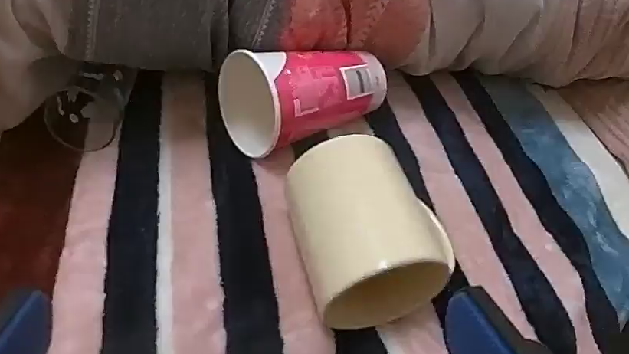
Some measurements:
Prompt: Counting sideways only, which of the pink paper cup at pixel (275, 99) or the cream mug at pixel (373, 248) sits farther from the left side of the frame?
Response: the cream mug

Prompt: If a horizontal line sweeps down the photo from its top edge, which would it touch first, the pink paper cup at pixel (275, 99) or the cream mug at pixel (373, 248)?
Response: the pink paper cup

Prompt: Suppose a light puff of air blows the pink paper cup at pixel (275, 99) slightly toward the camera's right. Do the pink paper cup at pixel (275, 99) and the cream mug at pixel (373, 248) end up further apart or closer together?
Response: closer together

